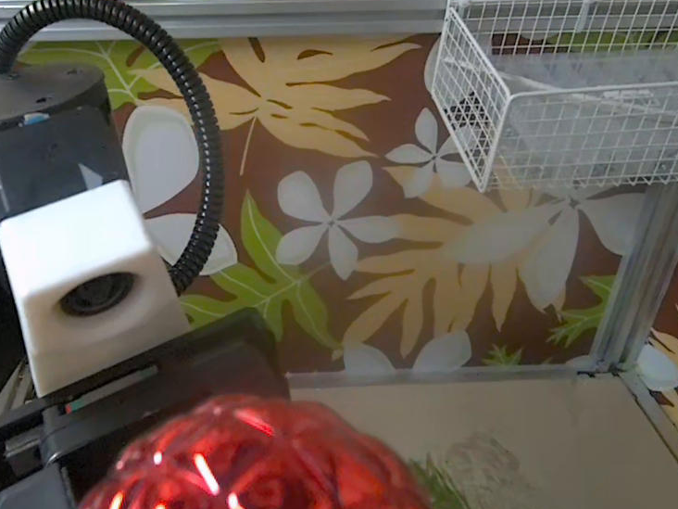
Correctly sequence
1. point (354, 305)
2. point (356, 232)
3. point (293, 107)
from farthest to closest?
point (354, 305) → point (356, 232) → point (293, 107)

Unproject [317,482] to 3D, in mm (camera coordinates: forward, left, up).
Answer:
(72, 3, -24)

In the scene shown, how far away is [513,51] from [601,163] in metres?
0.144

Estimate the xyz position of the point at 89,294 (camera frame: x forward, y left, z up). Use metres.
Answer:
(0.154, 0.065, -0.009)

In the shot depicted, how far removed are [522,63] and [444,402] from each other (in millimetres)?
366

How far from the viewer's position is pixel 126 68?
1.827 feet

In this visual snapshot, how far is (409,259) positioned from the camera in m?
0.745

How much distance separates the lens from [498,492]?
662 millimetres

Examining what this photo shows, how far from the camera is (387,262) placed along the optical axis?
74.2 cm

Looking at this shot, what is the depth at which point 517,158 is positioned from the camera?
0.488 m

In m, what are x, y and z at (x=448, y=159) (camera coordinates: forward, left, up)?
(0.681, -0.111, 0.096)

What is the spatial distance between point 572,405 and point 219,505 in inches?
29.94

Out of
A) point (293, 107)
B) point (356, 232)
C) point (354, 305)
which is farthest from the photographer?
point (354, 305)

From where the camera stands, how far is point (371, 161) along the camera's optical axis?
66.5 cm

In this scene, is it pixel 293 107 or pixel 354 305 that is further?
pixel 354 305

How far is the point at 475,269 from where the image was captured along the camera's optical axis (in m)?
0.769

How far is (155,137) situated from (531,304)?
496 millimetres

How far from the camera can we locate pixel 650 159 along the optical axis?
511mm

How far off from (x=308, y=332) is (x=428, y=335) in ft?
0.500

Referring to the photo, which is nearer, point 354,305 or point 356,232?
point 356,232

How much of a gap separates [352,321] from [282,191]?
197mm

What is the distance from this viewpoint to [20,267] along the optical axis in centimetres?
14.3
